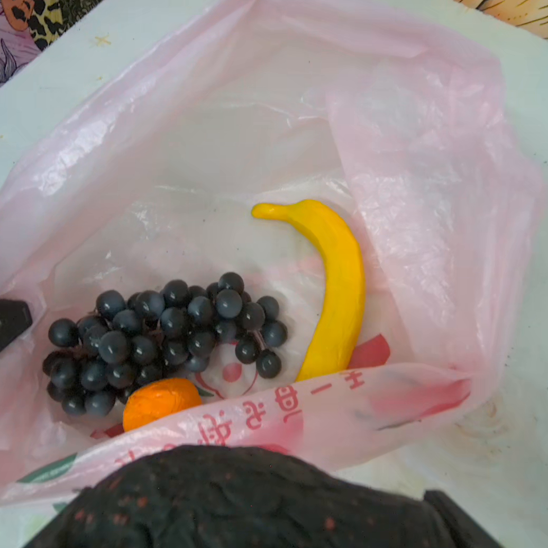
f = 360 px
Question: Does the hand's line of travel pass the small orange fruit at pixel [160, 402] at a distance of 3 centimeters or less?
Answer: no

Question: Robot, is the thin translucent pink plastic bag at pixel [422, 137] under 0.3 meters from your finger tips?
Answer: yes

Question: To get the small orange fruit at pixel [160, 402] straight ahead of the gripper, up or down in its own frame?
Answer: down

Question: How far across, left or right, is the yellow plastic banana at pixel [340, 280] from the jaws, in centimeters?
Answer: right: 5.9 centimeters

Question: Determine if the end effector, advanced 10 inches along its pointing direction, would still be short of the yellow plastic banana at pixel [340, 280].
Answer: no

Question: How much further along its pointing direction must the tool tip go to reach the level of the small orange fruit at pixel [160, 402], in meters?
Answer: approx. 0.105 meters

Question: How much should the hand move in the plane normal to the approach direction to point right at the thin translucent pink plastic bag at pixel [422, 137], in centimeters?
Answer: right: 9.5 centimeters / up: 7.8 centimeters

